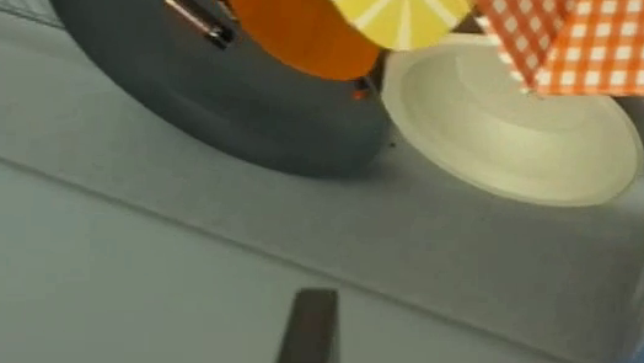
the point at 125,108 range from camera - 0.75 metres
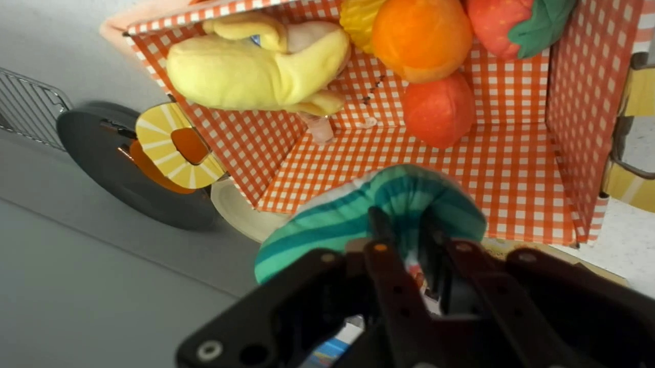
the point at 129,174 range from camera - 0.58 metres
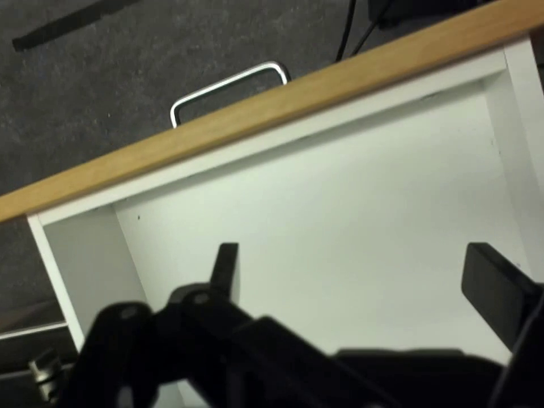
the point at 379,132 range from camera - 0.34 metres
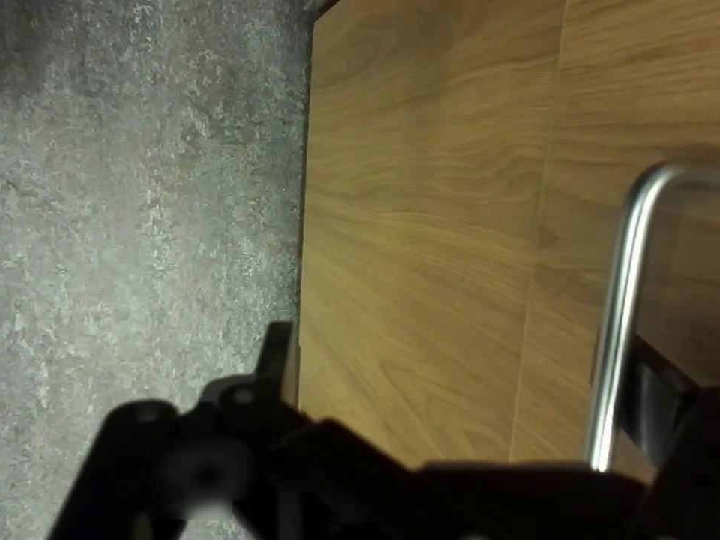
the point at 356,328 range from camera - 0.62 metres
